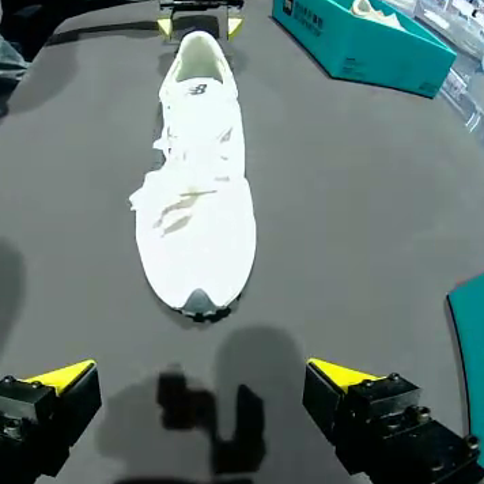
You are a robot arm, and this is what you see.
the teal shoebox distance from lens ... 34.0 centimeters.
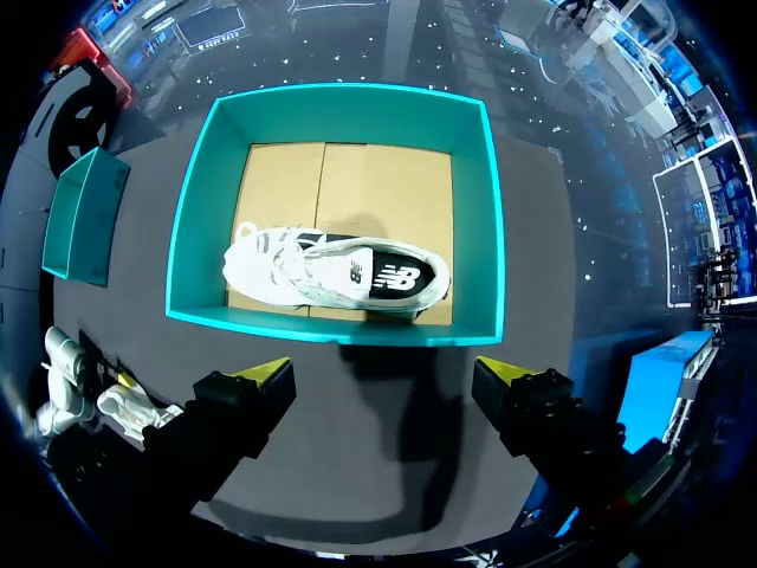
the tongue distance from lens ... 26.2 centimeters.
